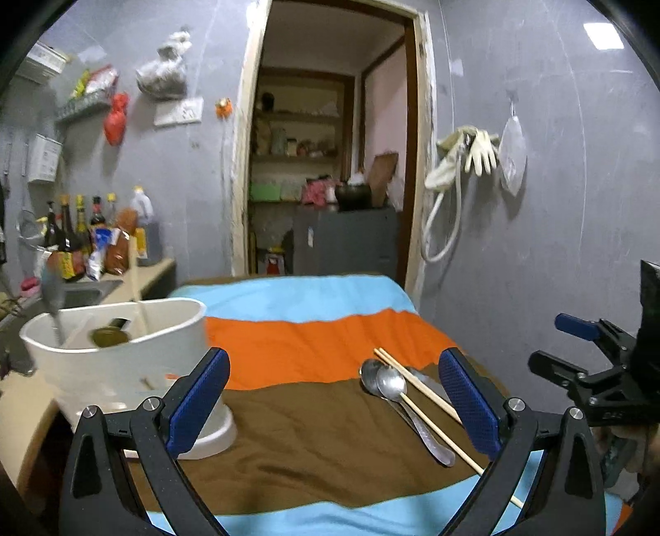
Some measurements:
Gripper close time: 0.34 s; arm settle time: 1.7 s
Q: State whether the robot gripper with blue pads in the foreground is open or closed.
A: The gripper in the foreground is open.
Q: Give me the depth of the striped cloth at pixel (314, 342). Give it in cm. A rough figure will do. Number only.
A: 36
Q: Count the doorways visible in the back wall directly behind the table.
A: One
Q: How far from the camera would you say the spot at pixel (288, 96) is, in cm? A rough figure will do. Number only.
A: 178
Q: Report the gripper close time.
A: The gripper close time is 0.34 s.
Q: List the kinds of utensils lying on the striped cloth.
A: Spoons and chopsticks
Q: How far does the spot at pixel (262, 445) lie from the point of view of this shot, in cm? A rough figure will do. Number only.
A: 18
